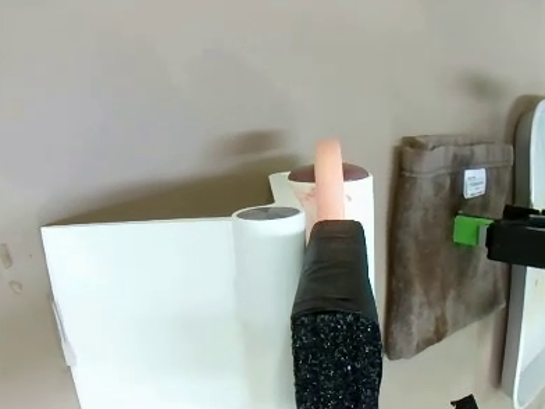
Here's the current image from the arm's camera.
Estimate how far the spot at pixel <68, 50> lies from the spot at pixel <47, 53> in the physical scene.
Between the spot at pixel <47, 53> and the spot at pixel <68, 50>, the distance is 10 millimeters.
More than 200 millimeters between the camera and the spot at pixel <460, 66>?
yes
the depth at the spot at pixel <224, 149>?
Judging by eye, the spot at pixel <224, 149> is 257 millimeters from the camera.
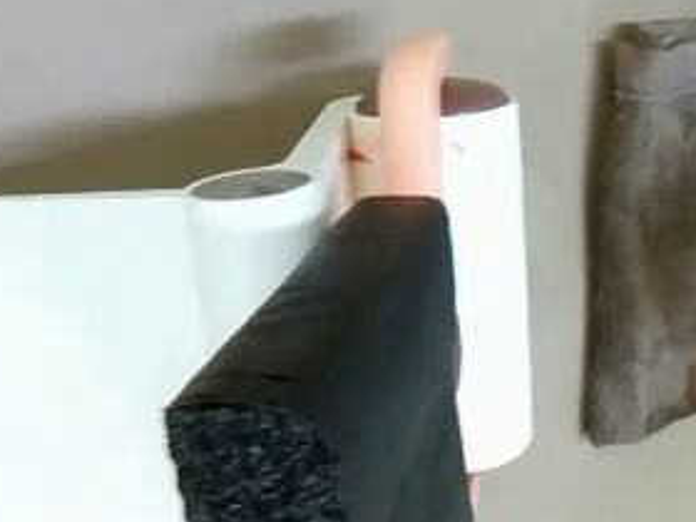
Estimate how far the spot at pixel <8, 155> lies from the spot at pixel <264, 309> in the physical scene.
Between the spot at pixel <264, 309> and the spot at pixel <8, 155>, the distance is 119 millimeters.
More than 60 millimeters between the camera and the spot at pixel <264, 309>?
yes
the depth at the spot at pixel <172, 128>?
Judging by eye, the spot at pixel <172, 128> is 237 millimeters from the camera.
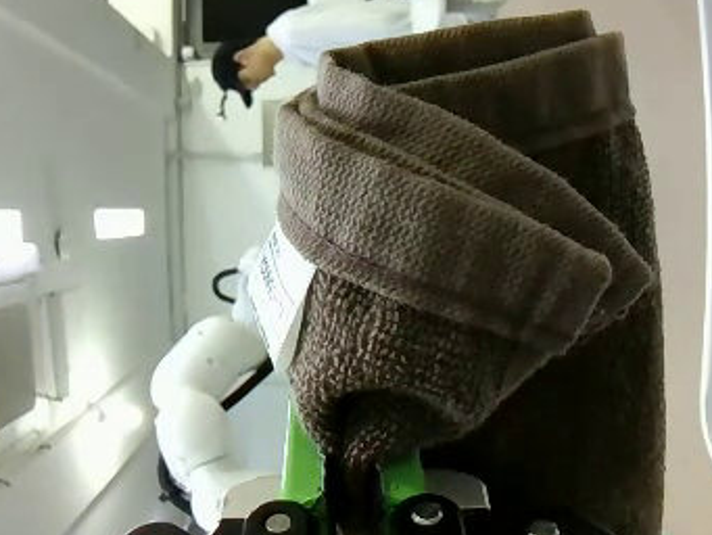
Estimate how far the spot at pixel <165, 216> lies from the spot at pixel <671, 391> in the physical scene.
Between the spot at pixel <671, 391> and the spot at pixel <165, 216>, the distance is 5084 millimeters.
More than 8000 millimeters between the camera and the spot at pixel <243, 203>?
no
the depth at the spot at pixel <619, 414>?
Judging by eye, the spot at pixel <619, 414> is 141 millimeters from the camera.
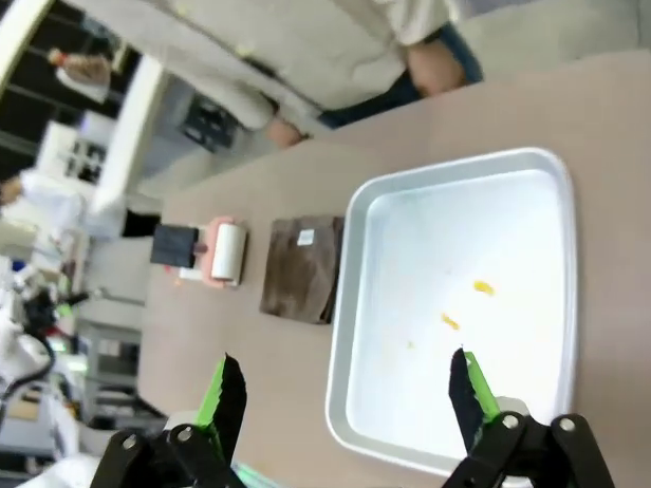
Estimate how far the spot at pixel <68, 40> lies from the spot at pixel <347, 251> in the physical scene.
Between the spot at pixel <347, 251> and the spot at pixel <68, 40>, the distance is 6333 millimeters.
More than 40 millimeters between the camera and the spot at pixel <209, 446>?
yes
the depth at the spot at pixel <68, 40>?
Judging by eye, the spot at pixel <68, 40> is 4355 millimeters from the camera.
